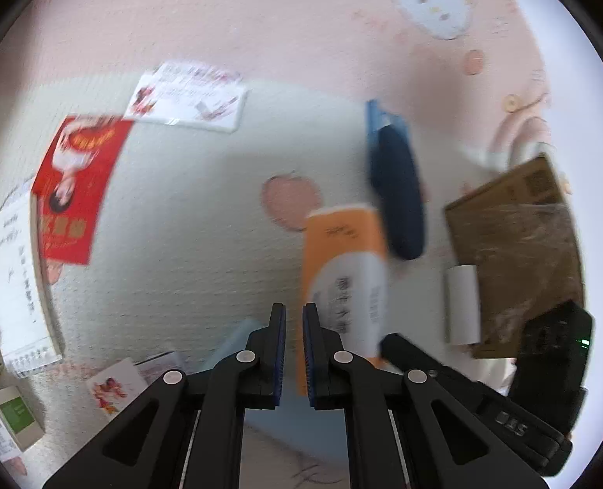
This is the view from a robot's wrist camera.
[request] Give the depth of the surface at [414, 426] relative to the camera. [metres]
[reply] It's about 0.047 metres away.
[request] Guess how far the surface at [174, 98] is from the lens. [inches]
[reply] Roughly 6.5 inches from the viewpoint.
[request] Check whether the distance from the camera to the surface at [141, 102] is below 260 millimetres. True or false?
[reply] True
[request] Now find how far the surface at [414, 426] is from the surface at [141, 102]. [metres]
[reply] About 0.271 metres, straight-line.
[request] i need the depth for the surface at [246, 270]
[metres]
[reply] Estimated at 0.166 metres.
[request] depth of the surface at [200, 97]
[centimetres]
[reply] It's roughly 17.6 centimetres from the lens.
